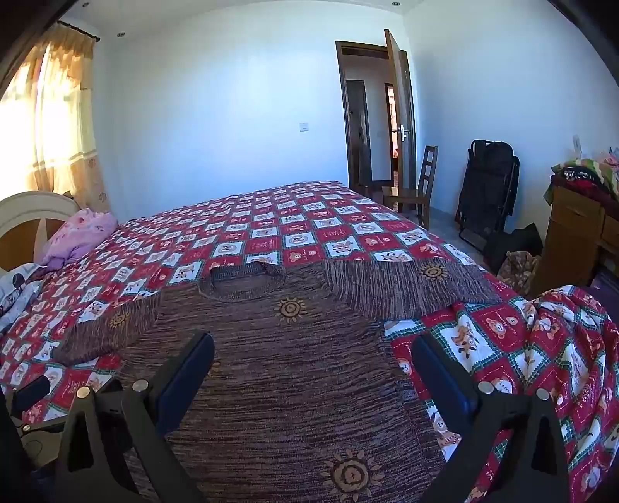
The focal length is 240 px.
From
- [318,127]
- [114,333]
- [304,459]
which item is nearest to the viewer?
[304,459]

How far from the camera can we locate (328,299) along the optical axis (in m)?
0.400

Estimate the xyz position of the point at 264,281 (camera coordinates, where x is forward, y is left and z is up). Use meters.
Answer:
(0.469, 0.087, -0.044)

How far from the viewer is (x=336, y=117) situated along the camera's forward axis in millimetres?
2224

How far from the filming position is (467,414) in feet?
0.165

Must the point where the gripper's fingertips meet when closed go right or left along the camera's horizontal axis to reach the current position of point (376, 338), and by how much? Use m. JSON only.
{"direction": "right", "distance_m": 0.093}

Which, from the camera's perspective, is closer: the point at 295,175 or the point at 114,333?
the point at 114,333

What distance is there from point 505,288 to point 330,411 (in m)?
0.382

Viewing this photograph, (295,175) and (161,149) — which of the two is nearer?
(161,149)

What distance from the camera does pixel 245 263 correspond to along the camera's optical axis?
0.522 m

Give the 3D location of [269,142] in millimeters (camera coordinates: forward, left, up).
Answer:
(2089, 368, 1139)

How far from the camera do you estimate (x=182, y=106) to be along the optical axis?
161.0cm

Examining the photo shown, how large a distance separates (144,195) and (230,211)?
148.7 centimetres

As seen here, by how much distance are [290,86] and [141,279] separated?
229.8cm

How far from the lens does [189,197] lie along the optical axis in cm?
198.6

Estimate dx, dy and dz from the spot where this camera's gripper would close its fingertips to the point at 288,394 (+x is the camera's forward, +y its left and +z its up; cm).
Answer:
(11.3, 2.3, -12.1)

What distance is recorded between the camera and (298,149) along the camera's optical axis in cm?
222.4

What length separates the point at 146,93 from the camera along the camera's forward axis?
138.6 cm

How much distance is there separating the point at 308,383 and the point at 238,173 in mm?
2183

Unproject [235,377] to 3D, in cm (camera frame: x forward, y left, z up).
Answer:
(26.7, 9.3, -15.1)

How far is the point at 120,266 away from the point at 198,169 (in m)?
1.623

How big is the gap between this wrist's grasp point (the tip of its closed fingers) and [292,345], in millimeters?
203

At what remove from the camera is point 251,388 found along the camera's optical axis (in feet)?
0.823

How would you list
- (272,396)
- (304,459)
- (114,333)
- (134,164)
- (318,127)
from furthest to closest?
(318,127), (134,164), (114,333), (272,396), (304,459)

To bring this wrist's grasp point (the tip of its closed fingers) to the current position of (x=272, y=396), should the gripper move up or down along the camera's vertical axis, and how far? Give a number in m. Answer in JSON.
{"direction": "down", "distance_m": 0.123}

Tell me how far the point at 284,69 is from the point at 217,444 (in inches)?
105.32
